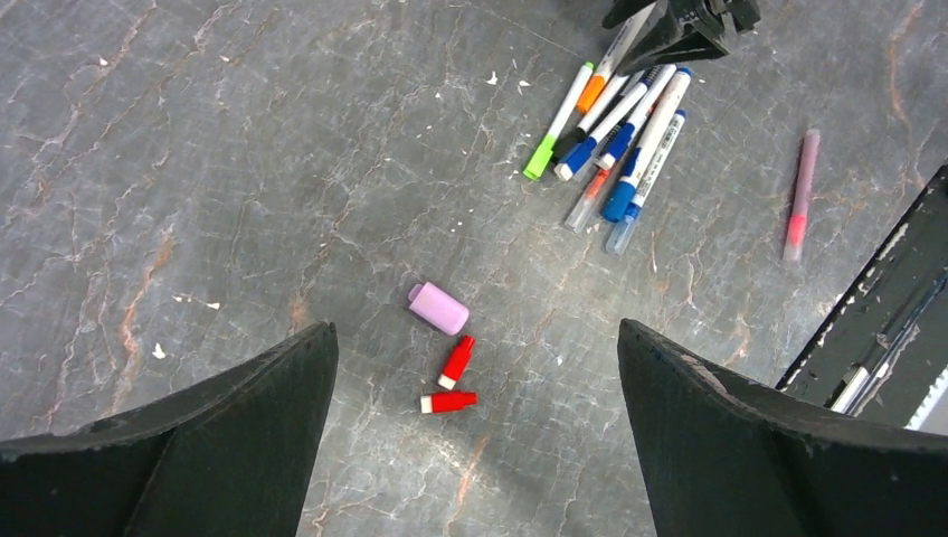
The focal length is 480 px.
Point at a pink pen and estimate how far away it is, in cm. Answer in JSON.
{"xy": [811, 140], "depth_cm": 42.1}
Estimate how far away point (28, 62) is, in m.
0.326
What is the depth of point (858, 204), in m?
0.434
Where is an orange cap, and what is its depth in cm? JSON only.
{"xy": [597, 83], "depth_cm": 38.7}
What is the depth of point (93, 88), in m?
0.332
